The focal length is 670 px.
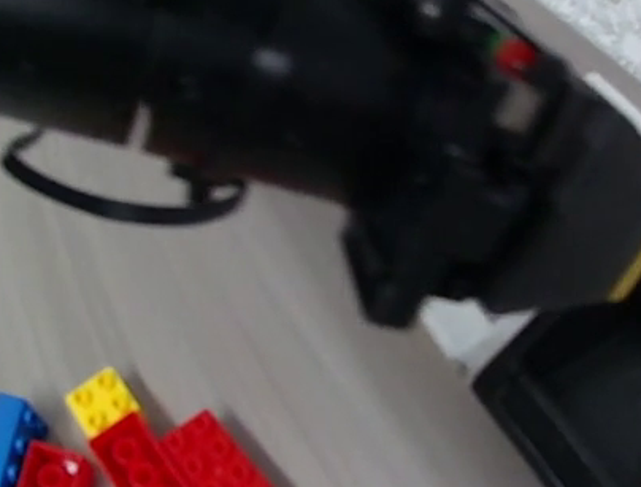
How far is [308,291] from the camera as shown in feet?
1.281

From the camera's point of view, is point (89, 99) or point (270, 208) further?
point (270, 208)

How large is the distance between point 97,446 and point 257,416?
0.088 metres

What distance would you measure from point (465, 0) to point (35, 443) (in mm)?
294

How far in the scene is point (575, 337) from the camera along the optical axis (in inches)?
12.62

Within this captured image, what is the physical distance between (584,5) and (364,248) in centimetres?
55.0

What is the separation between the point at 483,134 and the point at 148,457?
251 millimetres

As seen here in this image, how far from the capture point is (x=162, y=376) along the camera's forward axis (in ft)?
1.172

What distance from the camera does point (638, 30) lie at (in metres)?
0.534

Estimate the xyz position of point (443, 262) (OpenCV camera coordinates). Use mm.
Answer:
(25, 4, 137)

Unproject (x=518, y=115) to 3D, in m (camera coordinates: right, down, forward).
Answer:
(0.041, -0.027, 0.135)

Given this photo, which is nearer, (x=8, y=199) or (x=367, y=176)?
(x=367, y=176)

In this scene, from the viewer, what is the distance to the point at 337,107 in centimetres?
13.3

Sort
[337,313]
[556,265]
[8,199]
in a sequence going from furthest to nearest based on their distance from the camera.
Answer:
1. [8,199]
2. [337,313]
3. [556,265]

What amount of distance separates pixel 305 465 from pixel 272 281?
116 millimetres

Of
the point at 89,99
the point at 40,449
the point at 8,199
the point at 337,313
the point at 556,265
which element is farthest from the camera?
the point at 8,199

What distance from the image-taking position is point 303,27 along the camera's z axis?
0.415 feet

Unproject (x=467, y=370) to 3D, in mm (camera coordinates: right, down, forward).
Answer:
(71, 62, 317)

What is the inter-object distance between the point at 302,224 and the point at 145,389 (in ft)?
0.474

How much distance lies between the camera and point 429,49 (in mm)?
136

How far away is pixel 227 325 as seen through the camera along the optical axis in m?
0.377

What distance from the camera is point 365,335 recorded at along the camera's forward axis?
1.214 feet

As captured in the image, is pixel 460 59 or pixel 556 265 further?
pixel 556 265
